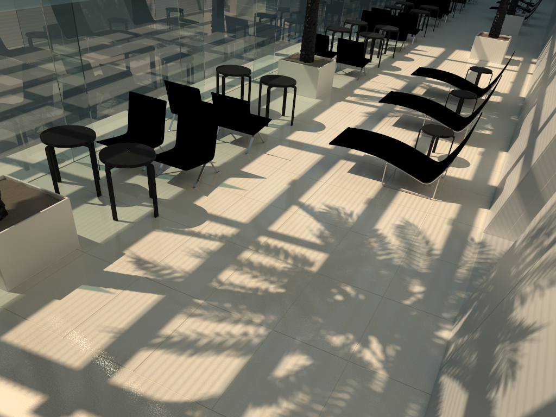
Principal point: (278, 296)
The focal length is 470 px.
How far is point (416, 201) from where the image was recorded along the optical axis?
721 cm

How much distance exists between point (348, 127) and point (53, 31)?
15.2ft

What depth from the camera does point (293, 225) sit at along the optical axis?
6.37m

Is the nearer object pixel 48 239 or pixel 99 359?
pixel 99 359

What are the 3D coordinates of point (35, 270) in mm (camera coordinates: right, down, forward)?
(-2614, -280, 5105)

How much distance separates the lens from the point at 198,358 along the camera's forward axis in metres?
4.40

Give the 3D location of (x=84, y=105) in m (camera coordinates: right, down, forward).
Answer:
(-2.66, -2.64, 6.53)

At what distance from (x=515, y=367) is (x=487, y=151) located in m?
7.50

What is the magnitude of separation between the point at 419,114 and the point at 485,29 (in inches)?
507

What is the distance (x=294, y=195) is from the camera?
7022 millimetres

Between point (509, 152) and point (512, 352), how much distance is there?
7.28 meters

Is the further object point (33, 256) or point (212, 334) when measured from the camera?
point (33, 256)

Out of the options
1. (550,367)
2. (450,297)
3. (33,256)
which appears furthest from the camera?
(450,297)

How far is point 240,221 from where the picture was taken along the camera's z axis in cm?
633

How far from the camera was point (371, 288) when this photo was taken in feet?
17.8

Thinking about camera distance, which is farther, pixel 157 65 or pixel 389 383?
pixel 157 65

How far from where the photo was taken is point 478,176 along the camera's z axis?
8.12m

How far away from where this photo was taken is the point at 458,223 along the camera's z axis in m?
6.77

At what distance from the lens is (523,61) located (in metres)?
15.5

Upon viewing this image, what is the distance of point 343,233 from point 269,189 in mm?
1480

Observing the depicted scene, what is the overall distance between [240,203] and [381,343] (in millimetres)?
3069

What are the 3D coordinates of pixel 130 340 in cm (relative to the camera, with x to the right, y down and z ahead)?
(-140, 41, 451)

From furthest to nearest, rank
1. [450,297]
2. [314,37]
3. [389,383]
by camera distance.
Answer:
[314,37], [450,297], [389,383]
